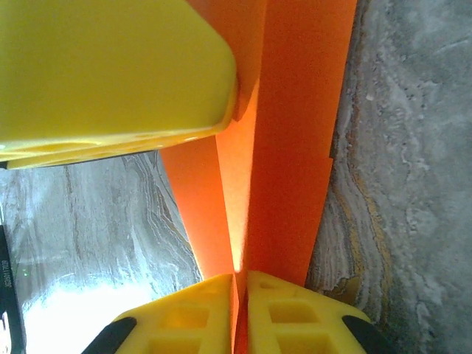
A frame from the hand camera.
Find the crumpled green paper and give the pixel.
I can't spot any crumpled green paper.
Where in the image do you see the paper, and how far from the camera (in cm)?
x=295, y=110, 8.3 cm
